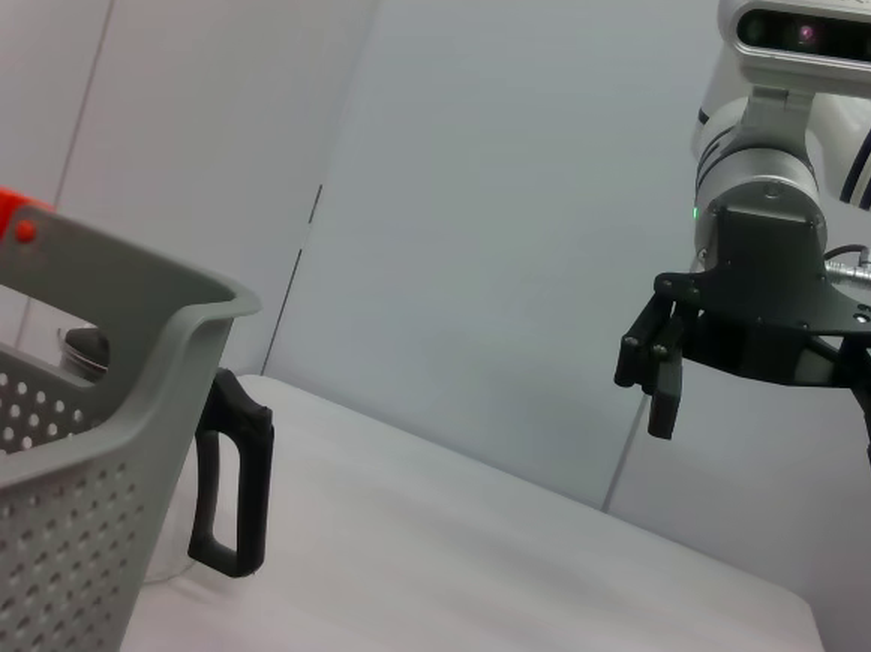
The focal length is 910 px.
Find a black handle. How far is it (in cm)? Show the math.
Pixel: (231, 415)
Edges: (223, 573), (238, 384)
Size in the image = √((238 − 223)² + (573 − 384)²) = 190 px
Physical size ≈ 10.3 cm
Distance from the camera = focal length × physical size ÷ size in the image = 910 × 10.3 ÷ 190 = 49.3 cm
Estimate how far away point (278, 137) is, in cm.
84.5
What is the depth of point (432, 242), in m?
0.942
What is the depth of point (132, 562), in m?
0.321
